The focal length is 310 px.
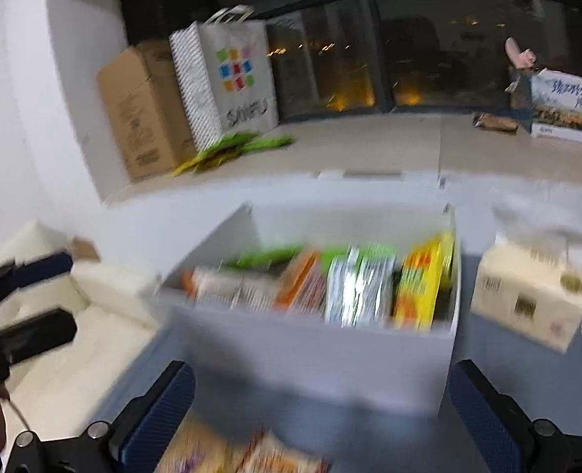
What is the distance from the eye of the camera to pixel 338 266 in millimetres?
304

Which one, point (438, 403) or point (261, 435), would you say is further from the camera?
point (261, 435)

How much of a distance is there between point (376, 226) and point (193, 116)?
676 millimetres

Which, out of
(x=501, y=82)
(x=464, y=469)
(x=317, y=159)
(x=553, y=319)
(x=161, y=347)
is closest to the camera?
(x=464, y=469)

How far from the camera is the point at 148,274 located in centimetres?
86.7

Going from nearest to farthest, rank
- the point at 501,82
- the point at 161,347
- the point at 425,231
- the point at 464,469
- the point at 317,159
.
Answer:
1. the point at 464,469
2. the point at 425,231
3. the point at 161,347
4. the point at 317,159
5. the point at 501,82

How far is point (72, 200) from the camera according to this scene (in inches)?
36.44

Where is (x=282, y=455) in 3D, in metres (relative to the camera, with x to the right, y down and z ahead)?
(-0.011, 0.183, 0.211)

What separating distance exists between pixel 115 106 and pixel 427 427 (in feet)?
3.37

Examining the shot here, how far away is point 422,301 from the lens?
23.6 cm

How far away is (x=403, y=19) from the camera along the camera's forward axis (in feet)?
2.27

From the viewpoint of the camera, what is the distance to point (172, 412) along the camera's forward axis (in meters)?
0.08

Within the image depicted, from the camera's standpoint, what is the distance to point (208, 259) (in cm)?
37.6

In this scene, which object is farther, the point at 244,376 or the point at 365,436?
the point at 244,376

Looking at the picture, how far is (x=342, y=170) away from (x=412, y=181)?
4.25 inches

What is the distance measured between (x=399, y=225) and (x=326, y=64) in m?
0.76

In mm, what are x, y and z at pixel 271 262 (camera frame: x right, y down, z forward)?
(-23, 31, 370)

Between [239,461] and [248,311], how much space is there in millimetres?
142

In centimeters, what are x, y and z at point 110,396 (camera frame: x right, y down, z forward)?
(-25.8, 20.9, 32.8)

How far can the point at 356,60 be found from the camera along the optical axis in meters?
0.83

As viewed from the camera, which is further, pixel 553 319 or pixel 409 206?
pixel 409 206

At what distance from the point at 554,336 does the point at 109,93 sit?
3.680ft

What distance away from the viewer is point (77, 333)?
36.43 inches
